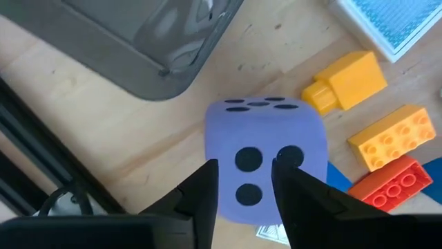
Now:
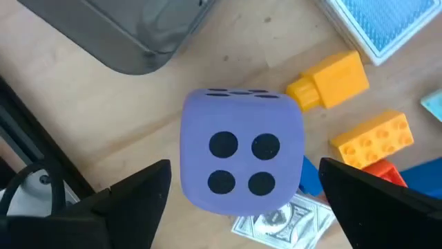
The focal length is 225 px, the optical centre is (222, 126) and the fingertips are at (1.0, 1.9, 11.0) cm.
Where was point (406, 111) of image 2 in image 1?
[426, 105]
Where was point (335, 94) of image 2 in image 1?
[353, 95]
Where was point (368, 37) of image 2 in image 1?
[383, 35]
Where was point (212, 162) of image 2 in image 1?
[239, 177]
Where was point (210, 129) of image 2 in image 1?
[235, 146]
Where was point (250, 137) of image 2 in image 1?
[275, 150]
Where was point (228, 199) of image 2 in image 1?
[256, 210]
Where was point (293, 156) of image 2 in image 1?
[318, 164]
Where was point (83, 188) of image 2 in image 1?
[108, 203]
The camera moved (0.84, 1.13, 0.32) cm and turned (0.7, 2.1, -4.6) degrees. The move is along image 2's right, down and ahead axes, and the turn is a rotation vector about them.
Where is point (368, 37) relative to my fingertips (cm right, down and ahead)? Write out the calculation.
In image 1: (383, 35)
Lens distortion: small
Corrected for the turn = (383, 35) rotated by (-0.7, -2.1, 4.6) degrees = (377, 53)
Parallax in y = 53 - 37 = 16 px
Pixels from centre = 53 - 126 = -73 px
Depth = (focal length × move down - pixels from centre × move ahead) / parallax = (225 × 1.13 - (-73) × 0.32) / 16 = (254.25 - (-23.36)) / 16 = 277.61 / 16 = 17.4 cm
Right of the camera ≈ 11.5 cm
Down from the camera ≈ -7.0 cm
Offset = (right, down, depth) - fingertips = (11.5, -7.0, 17.4) - (1.0, 1.9, 11.0) = (10.5, -8.9, 6.4) cm
Between the fingers? no
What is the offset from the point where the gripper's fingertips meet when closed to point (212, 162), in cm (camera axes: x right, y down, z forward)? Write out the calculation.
In image 1: (239, 177)
Lens distortion: small
Corrected for the turn = (239, 177) rotated by (-0.7, -2.1, 4.6) degrees = (227, 181)
Parallax in y = 181 - 162 = 19 px
Pixels from centre = 181 - 126 = 55 px
Depth = (focal length × move down - pixels from centre × move ahead) / parallax = (225 × 1.13 - 55 × 0.32) / 19 = (254.25 - 17.6) / 19 = 236.65 / 19 = 12.5 cm
Right of the camera = (x - centre x) × depth / focal length = (212 - 222) × 12.5 / 225 = -0.6 cm
Down from the camera = (y - centre y) × depth / focal length = (162 - 126) × 12.5 / 225 = 2.0 cm
Offset = (right, down, depth) - fingertips = (-0.6, 2.0, 12.5) - (1.0, 1.9, 11.0) = (-1.6, 0.1, 1.5) cm
Between the fingers? maybe
